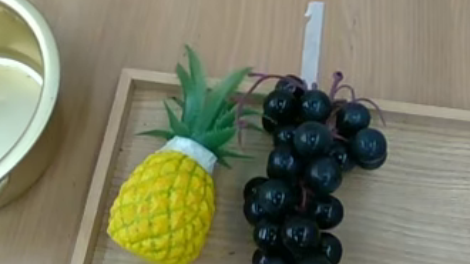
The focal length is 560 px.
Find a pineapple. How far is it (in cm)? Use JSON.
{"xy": [163, 209], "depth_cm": 30.2}
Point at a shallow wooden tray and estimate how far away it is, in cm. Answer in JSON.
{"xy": [423, 233], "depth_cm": 34.8}
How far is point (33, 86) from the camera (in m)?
0.40
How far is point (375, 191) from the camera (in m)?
0.36
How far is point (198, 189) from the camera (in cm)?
31.5
